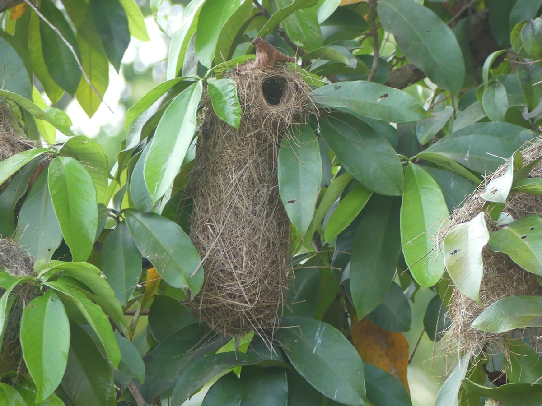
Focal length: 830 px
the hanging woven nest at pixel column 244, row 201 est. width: 9 cm
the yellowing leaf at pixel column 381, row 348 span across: 5 cm
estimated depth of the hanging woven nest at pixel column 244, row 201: 82 cm
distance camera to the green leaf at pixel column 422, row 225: 79 cm
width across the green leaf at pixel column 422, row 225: 4 cm
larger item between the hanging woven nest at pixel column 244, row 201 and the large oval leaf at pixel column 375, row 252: the hanging woven nest
